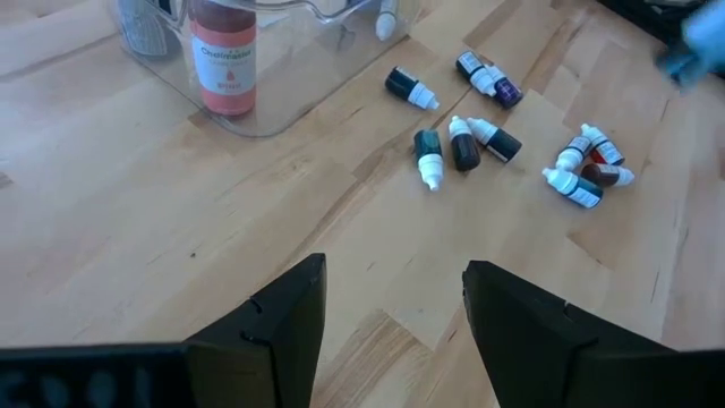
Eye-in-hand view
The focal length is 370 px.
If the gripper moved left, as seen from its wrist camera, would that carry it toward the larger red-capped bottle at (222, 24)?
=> Yes
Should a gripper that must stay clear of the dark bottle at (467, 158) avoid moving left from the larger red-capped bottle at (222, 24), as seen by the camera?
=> No
